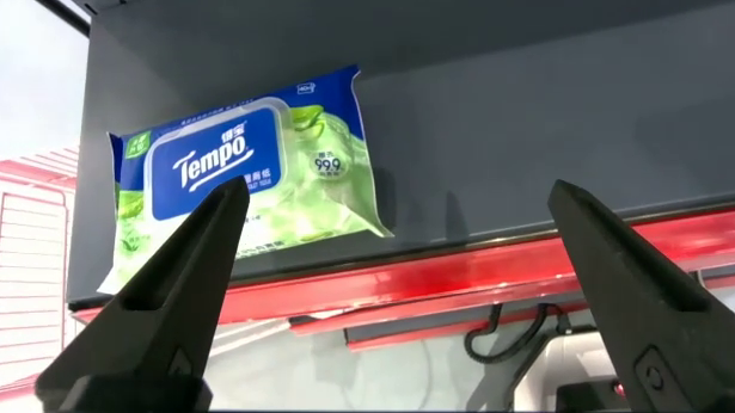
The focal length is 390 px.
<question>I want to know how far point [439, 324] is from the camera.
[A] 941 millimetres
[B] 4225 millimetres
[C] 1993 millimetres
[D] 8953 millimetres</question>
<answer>A</answer>
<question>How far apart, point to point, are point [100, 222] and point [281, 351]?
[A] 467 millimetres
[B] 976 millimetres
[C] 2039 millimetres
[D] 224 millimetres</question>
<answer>B</answer>
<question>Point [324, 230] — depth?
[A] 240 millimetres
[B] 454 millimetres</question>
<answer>A</answer>
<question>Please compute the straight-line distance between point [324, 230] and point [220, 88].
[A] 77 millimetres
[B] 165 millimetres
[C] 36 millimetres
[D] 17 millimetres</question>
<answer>B</answer>
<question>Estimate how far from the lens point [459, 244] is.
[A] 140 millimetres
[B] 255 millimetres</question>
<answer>B</answer>
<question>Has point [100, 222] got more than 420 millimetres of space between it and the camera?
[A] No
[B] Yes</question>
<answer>A</answer>
